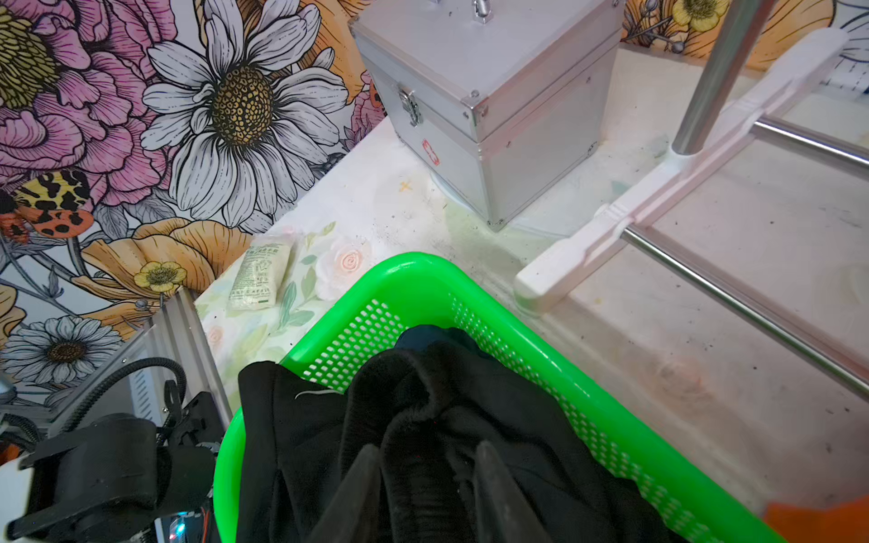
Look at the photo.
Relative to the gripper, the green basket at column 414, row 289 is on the left.
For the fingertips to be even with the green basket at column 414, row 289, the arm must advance 20 centimeters.
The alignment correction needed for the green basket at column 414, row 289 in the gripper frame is 1 centimeter left and 5 centimeters down.
